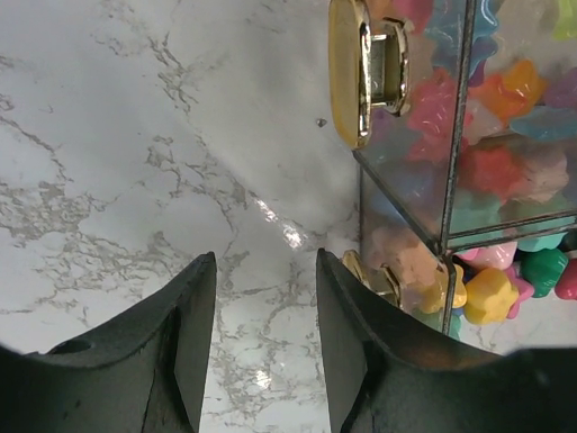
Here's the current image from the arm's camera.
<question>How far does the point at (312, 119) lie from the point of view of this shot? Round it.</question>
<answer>roughly 0.16 metres</answer>
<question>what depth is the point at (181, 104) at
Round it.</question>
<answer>roughly 0.14 metres</answer>
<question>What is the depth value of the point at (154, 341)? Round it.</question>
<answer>roughly 0.08 metres</answer>
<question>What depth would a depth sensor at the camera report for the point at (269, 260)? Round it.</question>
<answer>roughly 0.18 metres</answer>
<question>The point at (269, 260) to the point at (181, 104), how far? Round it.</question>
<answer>roughly 0.07 metres</answer>
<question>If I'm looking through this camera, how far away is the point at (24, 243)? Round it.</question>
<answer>roughly 0.16 metres</answer>
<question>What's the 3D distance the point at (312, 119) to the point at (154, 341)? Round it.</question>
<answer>roughly 0.10 metres</answer>
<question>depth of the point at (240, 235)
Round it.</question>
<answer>roughly 0.17 metres</answer>
